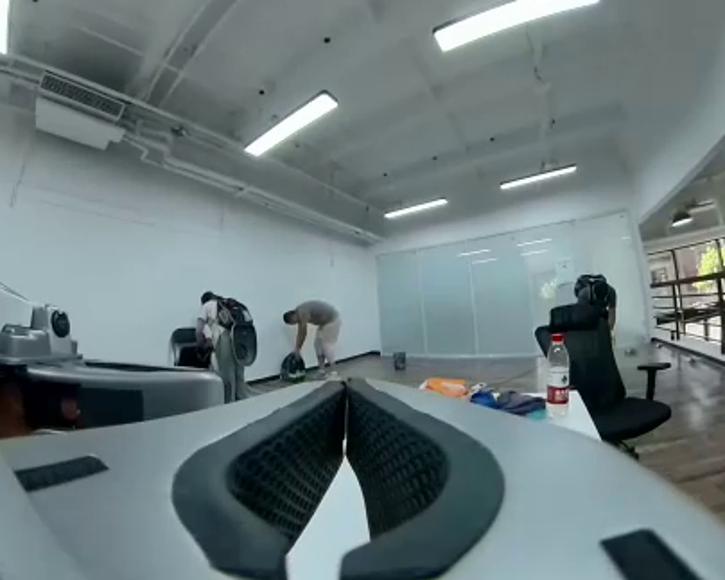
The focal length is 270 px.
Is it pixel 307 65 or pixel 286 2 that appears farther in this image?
pixel 307 65

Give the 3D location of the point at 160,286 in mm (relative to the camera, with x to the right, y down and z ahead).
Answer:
(-2630, 31, 3048)

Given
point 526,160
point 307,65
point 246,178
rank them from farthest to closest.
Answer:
point 526,160 > point 246,178 > point 307,65

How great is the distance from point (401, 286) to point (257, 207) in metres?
3.657

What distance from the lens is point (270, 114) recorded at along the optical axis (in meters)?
3.176

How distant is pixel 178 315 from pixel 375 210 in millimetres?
4136

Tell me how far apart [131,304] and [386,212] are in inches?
183.87

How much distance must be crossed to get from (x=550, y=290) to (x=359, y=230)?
13.291 feet

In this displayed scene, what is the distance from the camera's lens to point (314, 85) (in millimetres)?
2749

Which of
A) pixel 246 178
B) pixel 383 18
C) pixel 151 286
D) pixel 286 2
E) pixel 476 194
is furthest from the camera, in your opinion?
pixel 476 194

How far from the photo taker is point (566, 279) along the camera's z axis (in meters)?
4.482

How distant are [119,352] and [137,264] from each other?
3.659 feet

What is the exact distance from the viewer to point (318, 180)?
4.044 metres

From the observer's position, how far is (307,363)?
5.034 m

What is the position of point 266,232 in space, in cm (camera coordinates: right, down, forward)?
(-166.9, -97.2, 444.6)

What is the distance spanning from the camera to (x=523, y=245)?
494.2cm

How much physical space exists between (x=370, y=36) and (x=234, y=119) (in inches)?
88.69

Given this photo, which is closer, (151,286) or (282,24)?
(282,24)

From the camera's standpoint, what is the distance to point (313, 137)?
12.757ft

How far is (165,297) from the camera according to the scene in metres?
3.106

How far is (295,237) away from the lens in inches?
195.27

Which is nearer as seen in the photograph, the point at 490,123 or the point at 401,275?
the point at 490,123

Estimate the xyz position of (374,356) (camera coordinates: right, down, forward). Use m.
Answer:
(0.270, 1.530, 6.255)
